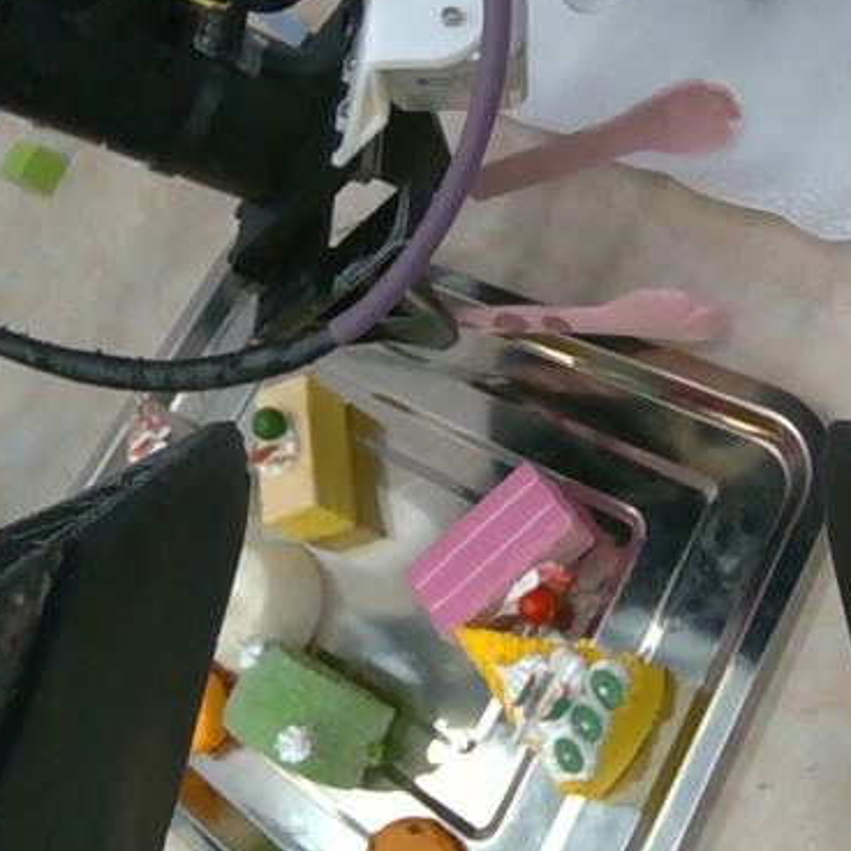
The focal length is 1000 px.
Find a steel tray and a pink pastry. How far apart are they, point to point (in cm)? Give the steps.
Steel tray: pixel (685, 445), depth: about 39.1 cm
Pink pastry: pixel (521, 530), depth: about 37.3 cm
Offset across the image: about 7.0 cm
Depth offset = 39.1 - 37.3 = 1.8 cm
Distance = sqrt(offset across the image^2 + depth offset^2) = sqrt(7.0^2 + 1.8^2) = 7.2 cm
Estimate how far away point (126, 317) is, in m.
0.563
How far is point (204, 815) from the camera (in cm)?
40.0
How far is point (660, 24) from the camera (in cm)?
48.9
